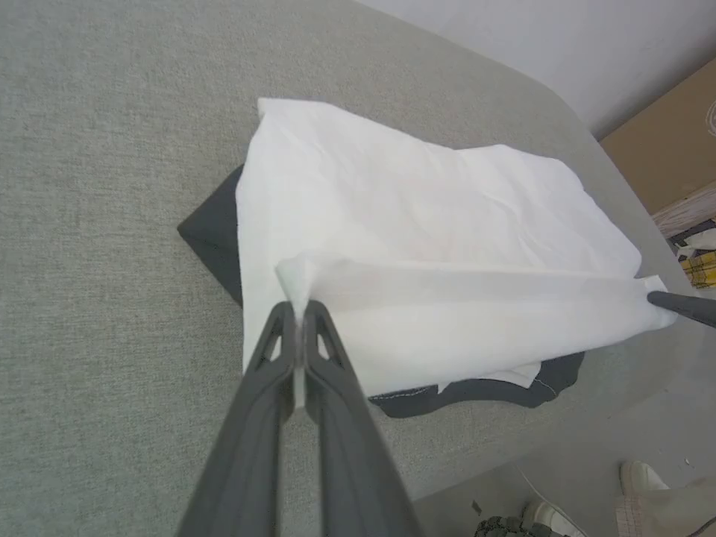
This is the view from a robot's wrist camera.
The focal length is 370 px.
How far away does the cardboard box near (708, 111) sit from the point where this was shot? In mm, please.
About 853 millimeters from the camera.

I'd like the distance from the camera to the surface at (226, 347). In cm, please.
Its depth is about 16.4 centimeters.

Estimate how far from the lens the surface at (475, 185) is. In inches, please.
Maybe 10.8 inches.

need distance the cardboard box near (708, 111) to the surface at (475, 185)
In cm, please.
94.3 centimeters or so.

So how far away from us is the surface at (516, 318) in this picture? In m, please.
About 0.218 meters.

